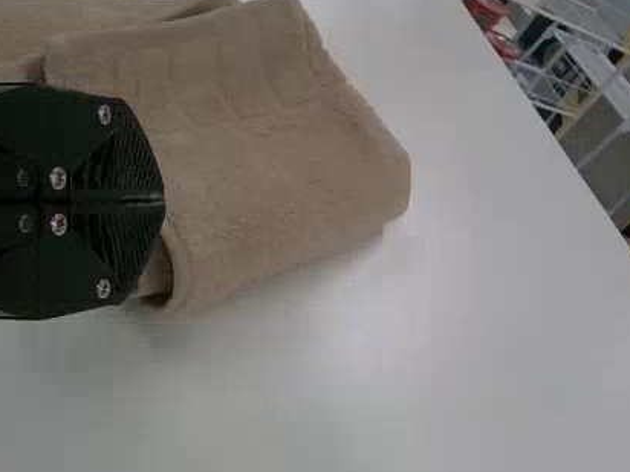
<question>From where this photo was taken, how far away is pixel (451, 248)?
[a] 40.5 centimetres
[b] 74.5 centimetres
[c] 137.0 centimetres
[d] 22.0 centimetres</question>
<answer>[a] 40.5 centimetres</answer>
<question>Where along the depth axis is pixel (112, 188), counting from the camera?
[a] 24.4 centimetres
[b] 15.3 centimetres</question>
<answer>[b] 15.3 centimetres</answer>
<question>Pixel (329, 95): less than 20 centimetres from camera?
[a] No
[b] Yes</question>
<answer>[a] No</answer>
<question>Which is at a greater distance from the camera, pixel (398, 90) or pixel (483, 448)?
[a] pixel (398, 90)
[b] pixel (483, 448)</question>
<answer>[a] pixel (398, 90)</answer>
<question>Any idea how far pixel (483, 448) is from pixel (25, 203)?
[a] 82.2 centimetres
[b] 25.5 centimetres
[c] 45.7 centimetres
[d] 14.2 centimetres</question>
<answer>[b] 25.5 centimetres</answer>
<question>Looking at this photo, what's the depth of pixel (566, 251)?
[a] 46.7 centimetres
[b] 28.1 centimetres</question>
<answer>[a] 46.7 centimetres</answer>
